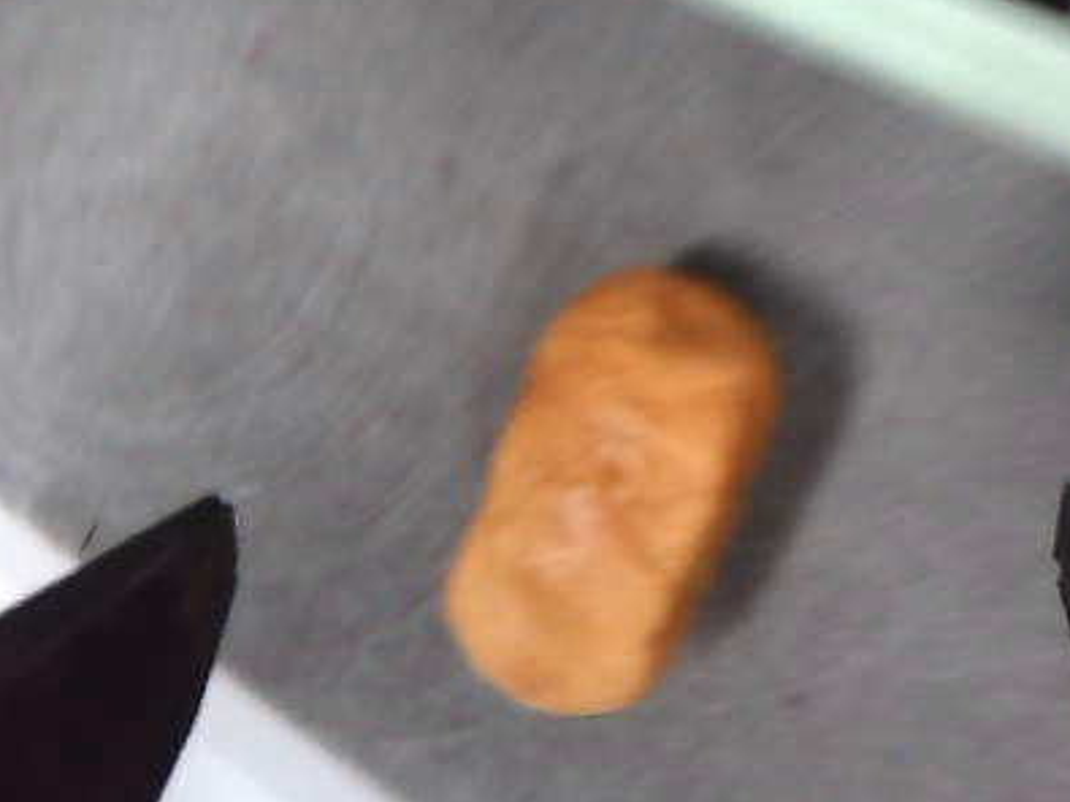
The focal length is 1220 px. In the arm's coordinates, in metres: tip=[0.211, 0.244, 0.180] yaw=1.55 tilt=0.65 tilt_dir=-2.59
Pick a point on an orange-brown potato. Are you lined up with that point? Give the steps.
Orange-brown potato: pixel (632, 440)
Going straight down, the gripper lands at: (915, 484)
Error right in the image: about -0.047 m
Error up in the image: about 0.009 m
Image right, in the arm's axes = (cos(yaw), sin(yaw)) = (cos(1.55), sin(1.55)) = (0.021, 1.000)
Image up, in the arm's axes = (-sin(yaw), cos(yaw)) = (-1.000, 0.021)
Move = error right * image right + error up * image up = -0.047 * (0.021, 1.000) + 0.009 * (-1.000, 0.021) = (-0.010, -0.047) m
Goal = tip + move = (0.211, 0.244) + (-0.010, -0.047) = (0.201, 0.197) m
Distance to move = sqrt((-0.010)^2 + (-0.047)^2) = 0.048 m
Lined up (within 0.02 m)? 0.048 >= 0.02, so no
